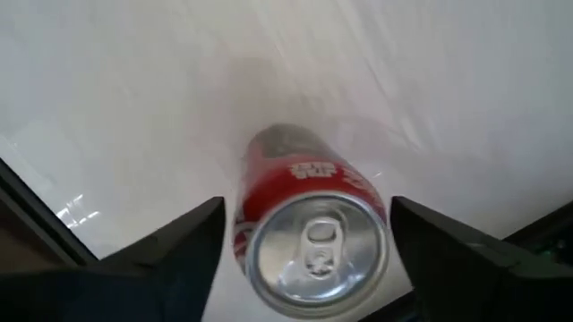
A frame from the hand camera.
How far are the gripper fingertips from the red can?
1.1 centimeters
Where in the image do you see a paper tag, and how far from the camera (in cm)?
I don't see any paper tag in this image.
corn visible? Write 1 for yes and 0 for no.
0
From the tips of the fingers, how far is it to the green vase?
I can't spot any green vase.
